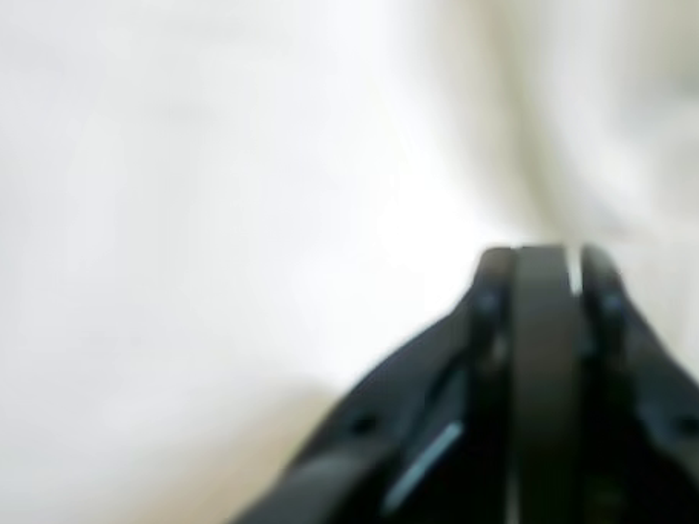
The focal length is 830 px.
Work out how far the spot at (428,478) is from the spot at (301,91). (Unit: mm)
120
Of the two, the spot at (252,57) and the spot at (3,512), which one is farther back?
spot at (252,57)
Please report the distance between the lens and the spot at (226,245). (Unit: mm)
177
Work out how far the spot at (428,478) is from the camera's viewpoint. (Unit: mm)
86
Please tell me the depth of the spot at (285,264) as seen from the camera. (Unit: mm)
179
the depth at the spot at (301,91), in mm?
189
